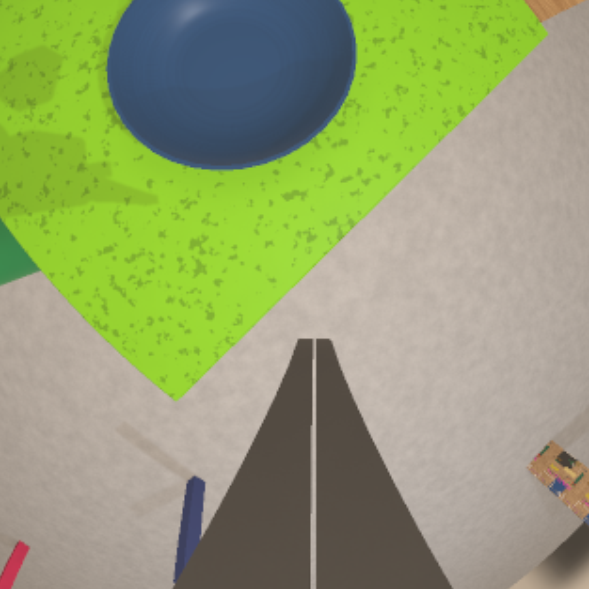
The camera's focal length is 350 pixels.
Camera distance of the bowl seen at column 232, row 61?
21 cm
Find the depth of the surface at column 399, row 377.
138 cm
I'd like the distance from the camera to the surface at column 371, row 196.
26 cm
